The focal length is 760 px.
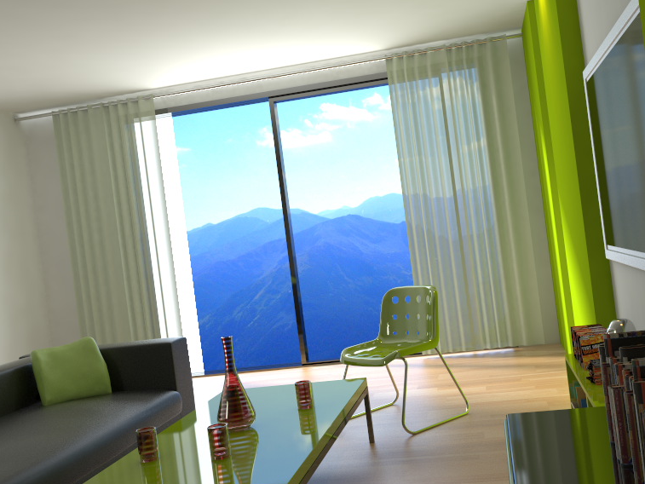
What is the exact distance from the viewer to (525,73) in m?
6.28

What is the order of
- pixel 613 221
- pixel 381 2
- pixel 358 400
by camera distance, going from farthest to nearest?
pixel 381 2 > pixel 358 400 > pixel 613 221

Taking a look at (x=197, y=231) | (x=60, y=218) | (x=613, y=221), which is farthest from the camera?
(x=197, y=231)

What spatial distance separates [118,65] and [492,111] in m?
3.02

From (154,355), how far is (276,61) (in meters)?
2.90

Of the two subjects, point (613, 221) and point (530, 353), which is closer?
point (613, 221)

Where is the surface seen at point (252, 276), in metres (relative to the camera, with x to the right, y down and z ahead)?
(-1.19, 0.59, 12.92)

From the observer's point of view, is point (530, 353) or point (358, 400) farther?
point (530, 353)

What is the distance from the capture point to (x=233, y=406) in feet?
10.5

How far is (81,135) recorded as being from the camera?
6986 millimetres

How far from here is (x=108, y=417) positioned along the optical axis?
381 cm

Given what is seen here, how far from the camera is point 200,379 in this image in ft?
22.4

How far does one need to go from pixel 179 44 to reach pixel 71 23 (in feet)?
3.01

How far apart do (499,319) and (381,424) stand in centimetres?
222

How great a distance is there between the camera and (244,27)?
5.26 metres

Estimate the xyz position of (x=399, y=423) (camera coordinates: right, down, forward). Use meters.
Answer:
(0.44, 1.05, 4.37)

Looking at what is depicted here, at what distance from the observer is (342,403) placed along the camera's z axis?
350 centimetres

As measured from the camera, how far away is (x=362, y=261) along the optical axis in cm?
1287

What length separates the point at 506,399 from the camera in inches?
181

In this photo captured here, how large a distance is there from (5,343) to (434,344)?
4072mm

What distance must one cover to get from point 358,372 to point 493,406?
1.83 m

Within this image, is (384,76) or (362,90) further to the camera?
(362,90)

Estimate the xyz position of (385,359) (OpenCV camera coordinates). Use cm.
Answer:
(35, 65, 416)
